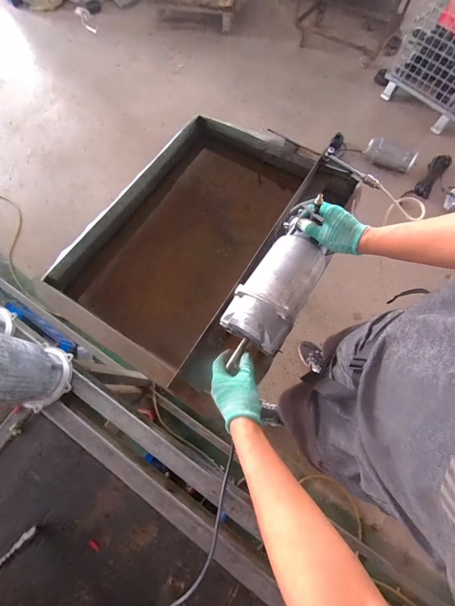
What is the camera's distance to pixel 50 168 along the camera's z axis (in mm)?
1798

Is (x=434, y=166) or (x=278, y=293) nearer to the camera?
(x=278, y=293)

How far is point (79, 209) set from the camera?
1.914 metres

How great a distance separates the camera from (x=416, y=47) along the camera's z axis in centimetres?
175.0

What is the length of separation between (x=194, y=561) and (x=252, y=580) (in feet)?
0.352

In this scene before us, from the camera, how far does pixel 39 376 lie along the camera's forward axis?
18.85 inches

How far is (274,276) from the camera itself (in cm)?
50.0

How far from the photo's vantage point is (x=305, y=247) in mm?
526

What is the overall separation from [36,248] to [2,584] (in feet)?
6.109

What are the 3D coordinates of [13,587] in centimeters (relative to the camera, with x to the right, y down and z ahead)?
(-36.9, 49.1, 45.0)

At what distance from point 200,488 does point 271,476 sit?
0.739ft

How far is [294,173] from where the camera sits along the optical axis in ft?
2.771

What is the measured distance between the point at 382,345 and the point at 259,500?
0.830ft

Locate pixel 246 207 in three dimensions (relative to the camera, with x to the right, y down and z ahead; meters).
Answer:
(0.066, -0.334, 0.909)

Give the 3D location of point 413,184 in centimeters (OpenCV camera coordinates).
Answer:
(129.8, -82.6, 181.4)

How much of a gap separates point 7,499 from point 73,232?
183.2 centimetres

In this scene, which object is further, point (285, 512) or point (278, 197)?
point (278, 197)

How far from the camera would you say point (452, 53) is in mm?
1606

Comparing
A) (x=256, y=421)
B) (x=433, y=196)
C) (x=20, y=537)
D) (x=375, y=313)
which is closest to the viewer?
(x=256, y=421)

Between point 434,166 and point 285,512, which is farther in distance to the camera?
point 434,166

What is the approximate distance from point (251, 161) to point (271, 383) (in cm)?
100.3

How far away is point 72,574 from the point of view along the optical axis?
1.509 ft

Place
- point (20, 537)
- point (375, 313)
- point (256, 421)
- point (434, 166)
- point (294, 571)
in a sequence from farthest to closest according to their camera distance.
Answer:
point (434, 166), point (375, 313), point (20, 537), point (256, 421), point (294, 571)
